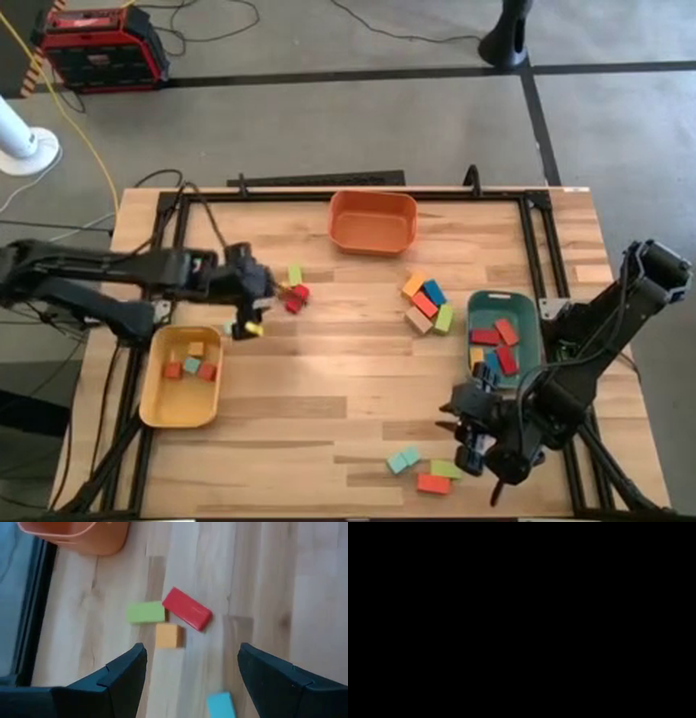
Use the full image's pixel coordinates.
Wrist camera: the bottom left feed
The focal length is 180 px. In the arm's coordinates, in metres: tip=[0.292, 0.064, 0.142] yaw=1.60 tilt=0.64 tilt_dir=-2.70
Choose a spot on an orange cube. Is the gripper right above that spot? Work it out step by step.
Orange cube: at (167, 636)
Spot straight below the gripper: (213, 657)
Error right in the image ≈ -0.057 m
Error up in the image ≈ 0.029 m
Image right, in the arm's axes = (cos(yaw), sin(yaw)) = (cos(1.60), sin(1.60)) = (-0.029, 1.000)
Image up, in the arm's axes = (-sin(yaw), cos(yaw)) = (-1.000, -0.029)
Move = error right × image right + error up × image up = -0.057 × (-0.029, 1.000) + 0.029 × (-1.000, -0.029) = (-0.027, -0.058) m
Target = tip + move = (0.292, 0.064) + (-0.027, -0.058) = (0.265, 0.006) m
Length of the move = √((-0.027)² + (-0.058)²) = 0.064 m
Lined up (within 0.02 m)? 0.064 ≥ 0.02, so no
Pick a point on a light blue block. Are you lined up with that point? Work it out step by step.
Light blue block: at (220, 705)
Spot straight below the gripper: (213, 657)
Error right in the image ≈ 0.006 m
Error up in the image ≈ -0.057 m
Image right, in the arm's axes = (cos(yaw), sin(yaw)) = (cos(1.60), sin(1.60)) = (-0.029, 1.000)
Image up, in the arm's axes = (-sin(yaw), cos(yaw)) = (-1.000, -0.029)
Move = error right × image right + error up × image up = 0.006 × (-0.029, 1.000) + (-0.057) × (-1.000, -0.029) = (0.057, 0.008) m
Target = tip + move = (0.292, 0.064) + (0.057, 0.008) = (0.349, 0.072) m
Length of the move = √(0.057² + 0.008²) = 0.058 m
Lined up (within 0.02 m)? 0.058 ≥ 0.02, so no
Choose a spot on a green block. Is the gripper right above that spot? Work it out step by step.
Green block: at (145, 612)
Spot straight below the gripper: (213, 657)
Error right in the image ≈ -0.091 m
Error up in the image ≈ 0.065 m
Image right, in the arm's axes = (cos(yaw), sin(yaw)) = (cos(1.60), sin(1.60)) = (-0.029, 1.000)
Image up, in the arm's axes = (-sin(yaw), cos(yaw)) = (-1.000, -0.029)
Move = error right × image right + error up × image up = -0.091 × (-0.029, 1.000) + 0.065 × (-1.000, -0.029) = (-0.062, -0.093) m
Target = tip + move = (0.292, 0.064) + (-0.062, -0.093) = (0.230, -0.029) m
Length of the move = √((-0.062)² + (-0.093)²) = 0.112 m
Lined up (within 0.02 m)? 0.112 ≥ 0.02, so no
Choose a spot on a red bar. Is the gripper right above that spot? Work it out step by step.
Red bar: at (187, 609)
Spot straight below the gripper: (213, 657)
Error right in the image ≈ -0.026 m
Error up in the image ≈ 0.061 m
Image right, in the arm's axes = (cos(yaw), sin(yaw)) = (cos(1.60), sin(1.60)) = (-0.029, 1.000)
Image up, in the arm's axes = (-sin(yaw), cos(yaw)) = (-1.000, -0.029)
Move = error right × image right + error up × image up = -0.026 × (-0.029, 1.000) + 0.061 × (-1.000, -0.029) = (-0.060, -0.028) m
Target = tip + move = (0.292, 0.064) + (-0.060, -0.028) = (0.232, 0.036) m
Length of the move = √((-0.060)² + (-0.028)²) = 0.066 m
Lined up (within 0.02 m)? 0.066 ≥ 0.02, so no
